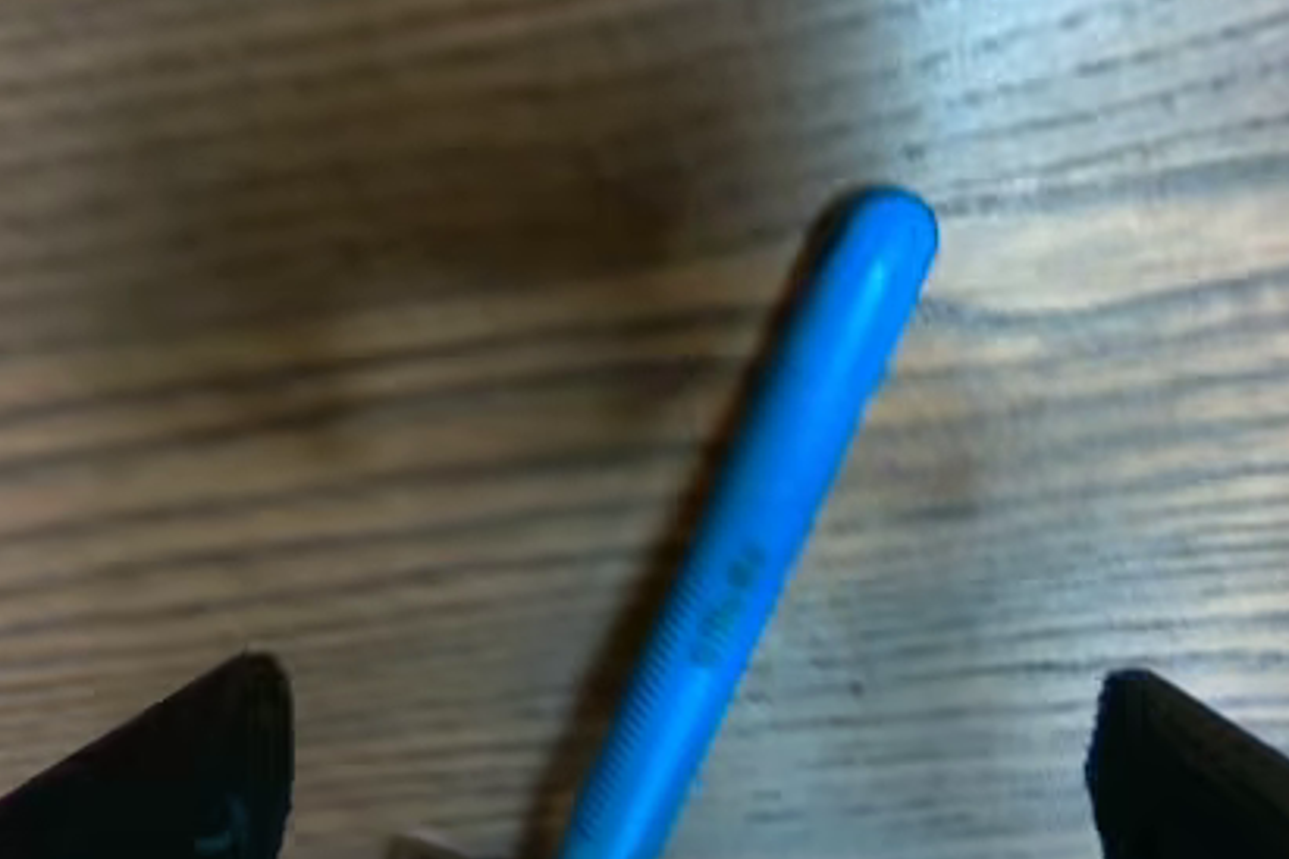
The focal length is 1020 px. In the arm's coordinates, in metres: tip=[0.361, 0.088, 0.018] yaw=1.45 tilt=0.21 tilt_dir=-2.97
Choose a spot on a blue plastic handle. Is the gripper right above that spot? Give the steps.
Blue plastic handle: at (773, 468)
Going straight down, the gripper lands at: (703, 603)
Error right in the image ≈ 0.007 m
Error up in the image ≈ 0.016 m
Image right, in the arm's axes = (cos(yaw), sin(yaw)) = (cos(1.45), sin(1.45)) = (0.121, 0.993)
Image up, in the arm's axes = (-sin(yaw), cos(yaw)) = (-0.993, 0.121)
Move = error right · image right + error up · image up = 0.007 · (0.121, 0.993) + 0.016 · (-0.993, 0.121) = (-0.015, 0.009) m
New position = tip + move = (0.361, 0.088) + (-0.015, 0.009) = (0.346, 0.097) m
Length of the move = √((-0.015)² + 0.009²) = 0.017 m
Lined up (within 0.02 m)? 0.017 < 0.02, so yes
